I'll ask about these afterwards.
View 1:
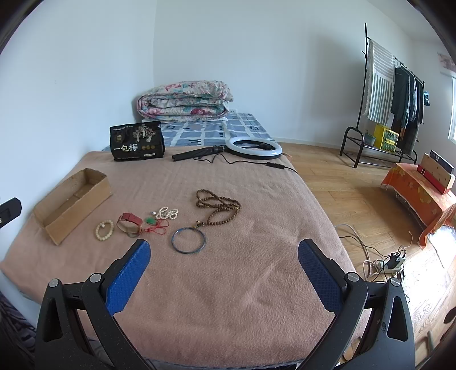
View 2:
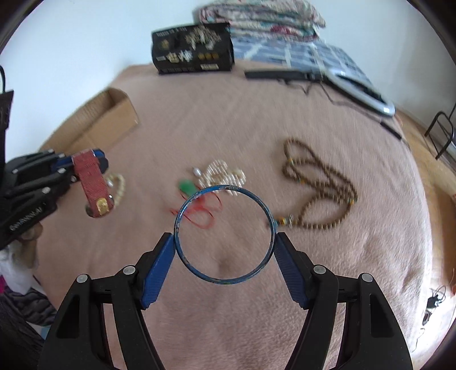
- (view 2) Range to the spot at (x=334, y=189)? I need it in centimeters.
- About 19.8 centimeters
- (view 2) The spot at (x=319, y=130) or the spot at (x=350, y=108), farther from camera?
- The spot at (x=350, y=108)
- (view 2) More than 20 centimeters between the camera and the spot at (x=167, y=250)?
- No
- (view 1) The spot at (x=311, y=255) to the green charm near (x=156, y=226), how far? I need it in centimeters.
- About 35.0 centimeters
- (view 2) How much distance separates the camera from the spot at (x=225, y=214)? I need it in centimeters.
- About 19.9 centimeters
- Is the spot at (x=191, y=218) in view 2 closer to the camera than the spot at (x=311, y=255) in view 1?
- No
